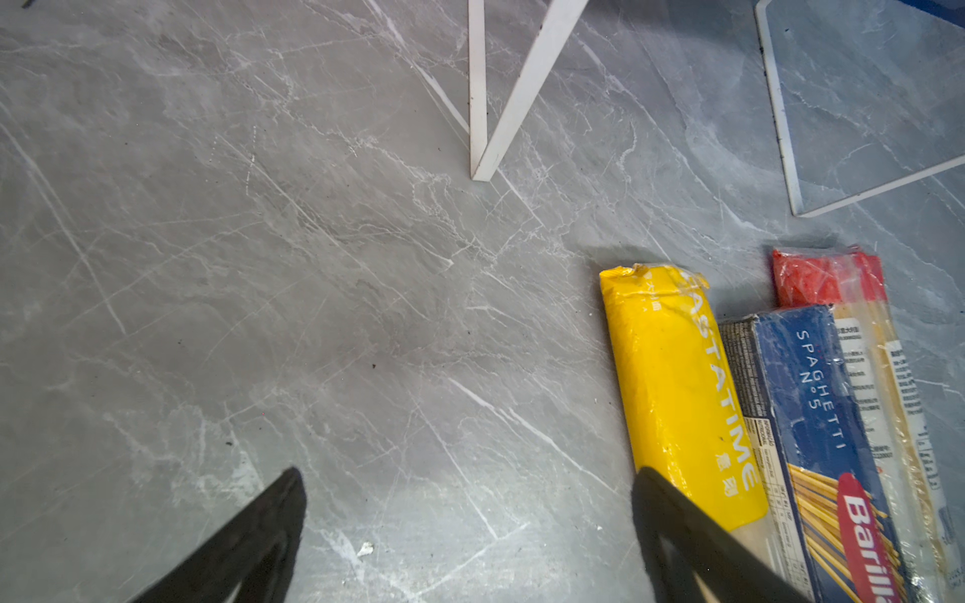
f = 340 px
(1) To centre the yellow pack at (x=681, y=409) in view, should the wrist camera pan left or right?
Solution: right
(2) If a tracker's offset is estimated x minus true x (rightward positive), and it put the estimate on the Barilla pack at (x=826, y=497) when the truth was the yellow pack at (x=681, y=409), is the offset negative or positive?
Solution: positive
